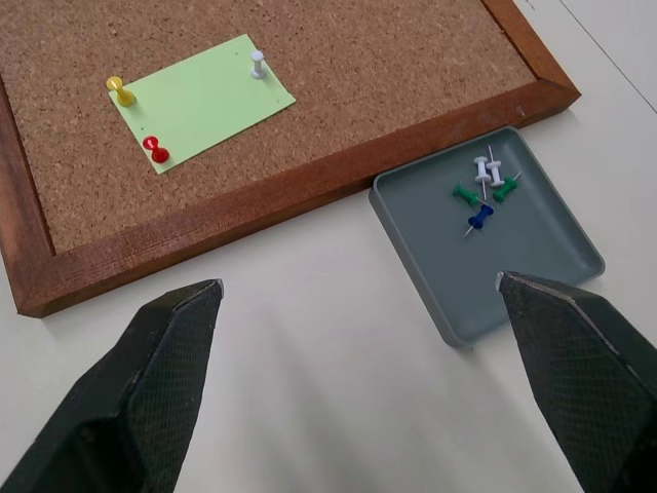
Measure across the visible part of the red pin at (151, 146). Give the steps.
True span: about 1.3 cm
Edges: (145, 138), (164, 160)
Span in pixels = sqrt((164 - 145)^2 + (160 - 138)^2) = 29 px
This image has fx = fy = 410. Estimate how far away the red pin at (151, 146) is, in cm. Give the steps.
Distance from the camera = focal length * true span / span in pixels = 410 * 1.3 / 29 = 18.4 cm
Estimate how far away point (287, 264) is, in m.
0.181
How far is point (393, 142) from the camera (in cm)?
20.2
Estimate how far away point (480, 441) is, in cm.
16.9
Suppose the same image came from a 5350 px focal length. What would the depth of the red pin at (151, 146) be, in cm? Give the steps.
Distance from the camera = focal length * true span / span in pixels = 5350 * 1.3 / 29 = 239.8 cm
